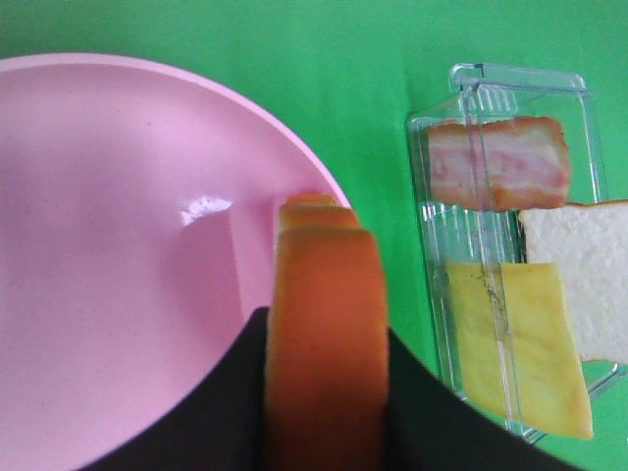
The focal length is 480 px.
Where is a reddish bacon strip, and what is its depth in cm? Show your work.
Pixel: (528, 167)
Edge pixels: (497, 122), (502, 210)
Size in pixels = √((502 - 497)² + (210 - 122)²) = 88 px
Physical size ≈ 4.3 cm
Depth = focal length · physical size / size in pixels = 480 · 4.3 / 88 = 23.5 cm
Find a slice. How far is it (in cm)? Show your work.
Pixel: (326, 397)
Edge pixels: (267, 348), (387, 351)
Size in pixels = √((387 - 267)² + (351 - 348)²) = 120 px
Physical size ≈ 2.0 cm
Depth = focal length · physical size / size in pixels = 480 · 2.0 / 120 = 8.0 cm
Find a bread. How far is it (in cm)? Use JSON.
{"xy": [581, 237], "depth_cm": 31.4}
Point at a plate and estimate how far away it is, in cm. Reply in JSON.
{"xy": [144, 176], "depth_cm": 18.6}
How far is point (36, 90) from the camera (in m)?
0.153
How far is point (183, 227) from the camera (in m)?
0.194
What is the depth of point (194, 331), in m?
0.195
